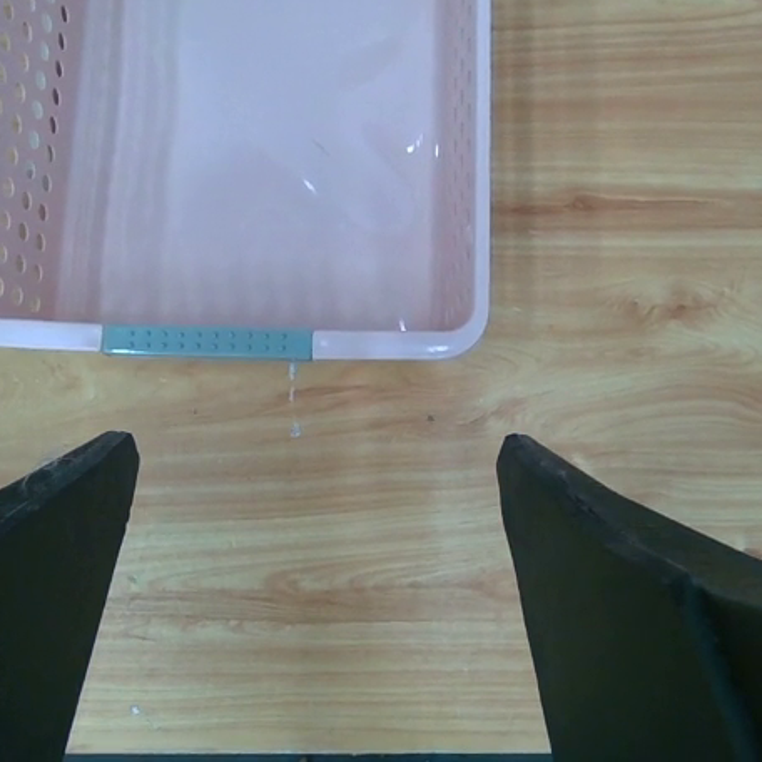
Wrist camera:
- fingers to the perforated pink basket at (213, 341) forward along the tool axis: 10 cm
- left/right shift for the perforated pink basket at (213, 341): 4 cm left
